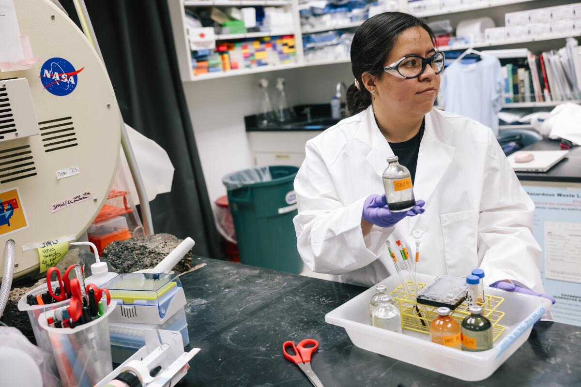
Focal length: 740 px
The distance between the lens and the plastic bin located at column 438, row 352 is 1.39 m.
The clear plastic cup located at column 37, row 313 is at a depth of 1.47 m.
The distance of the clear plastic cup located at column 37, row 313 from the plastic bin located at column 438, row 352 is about 0.78 m.
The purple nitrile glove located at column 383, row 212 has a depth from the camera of 1.66 m.
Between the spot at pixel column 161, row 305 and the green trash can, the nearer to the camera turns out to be the spot at pixel column 161, row 305.
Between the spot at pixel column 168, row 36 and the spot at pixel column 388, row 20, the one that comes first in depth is the spot at pixel column 388, row 20.
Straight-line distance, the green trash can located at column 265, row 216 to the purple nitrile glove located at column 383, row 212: 1.90 m.
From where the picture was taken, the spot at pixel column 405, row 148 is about 2.02 m away.
